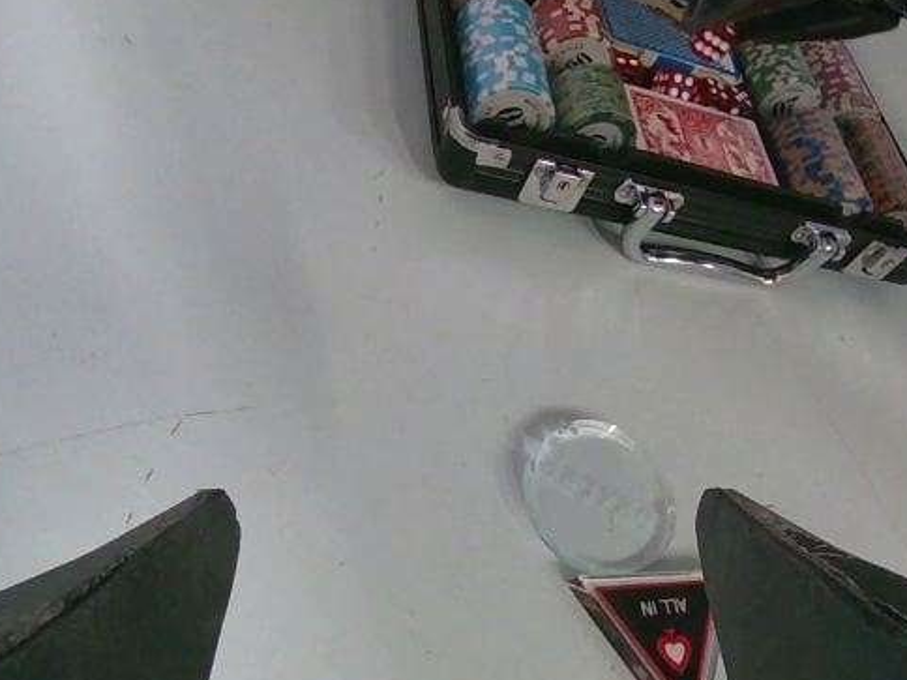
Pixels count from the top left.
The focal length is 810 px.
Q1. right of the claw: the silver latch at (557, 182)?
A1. Yes.

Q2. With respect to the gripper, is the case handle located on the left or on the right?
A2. Right, I think.

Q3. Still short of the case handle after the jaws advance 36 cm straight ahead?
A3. No.

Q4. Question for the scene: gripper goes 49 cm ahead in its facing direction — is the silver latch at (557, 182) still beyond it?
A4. No.

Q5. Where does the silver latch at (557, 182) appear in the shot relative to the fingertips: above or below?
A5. The silver latch at (557, 182) appears above the fingertips in the shot.

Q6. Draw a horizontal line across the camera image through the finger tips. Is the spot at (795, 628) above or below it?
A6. In the camera image, the spot at (795, 628) is below the finger tips.

